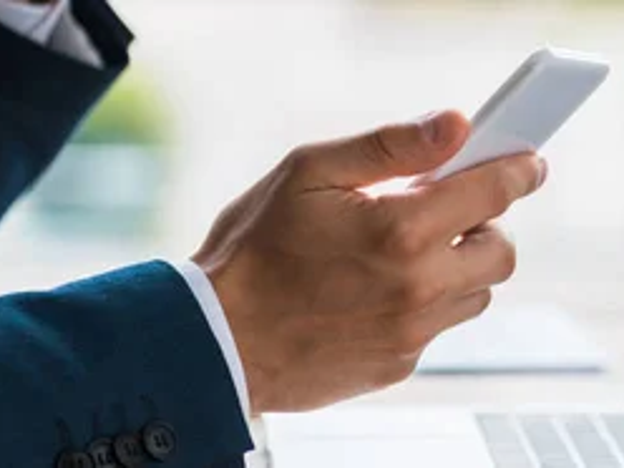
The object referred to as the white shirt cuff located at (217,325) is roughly 7 cm long.
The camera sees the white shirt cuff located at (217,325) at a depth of 148 cm.
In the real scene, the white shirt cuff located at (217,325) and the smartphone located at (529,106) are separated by 16 cm, point to point.
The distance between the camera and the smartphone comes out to 150 cm.
